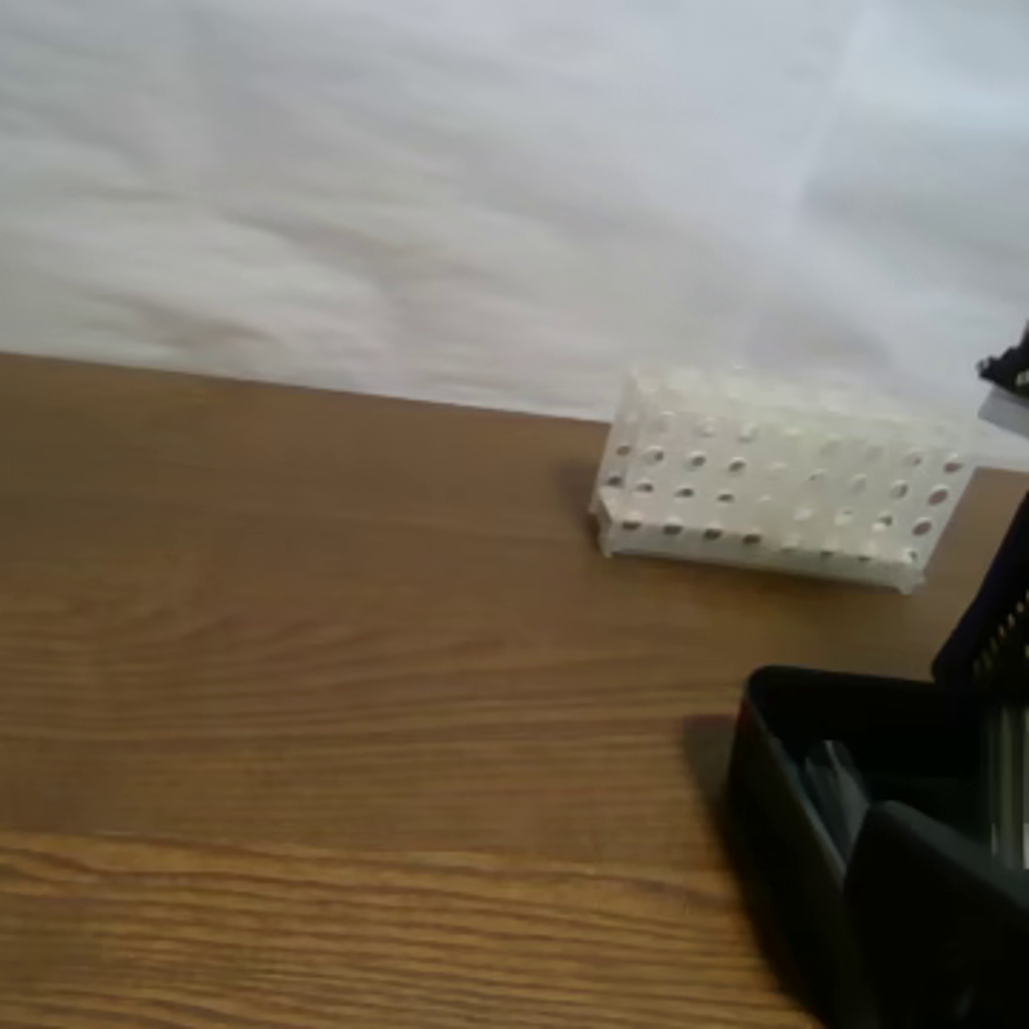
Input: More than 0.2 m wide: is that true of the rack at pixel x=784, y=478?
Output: no
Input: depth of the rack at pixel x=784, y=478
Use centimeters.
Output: Its depth is about 48 cm.
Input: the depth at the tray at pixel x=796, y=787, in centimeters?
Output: The depth is 31 cm.
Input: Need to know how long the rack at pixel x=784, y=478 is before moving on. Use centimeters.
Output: About 19 cm.
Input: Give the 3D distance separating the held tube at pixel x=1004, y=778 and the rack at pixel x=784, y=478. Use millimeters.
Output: The distance is about 196 mm.
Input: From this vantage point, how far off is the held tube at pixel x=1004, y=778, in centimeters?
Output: I'd say 31 cm.
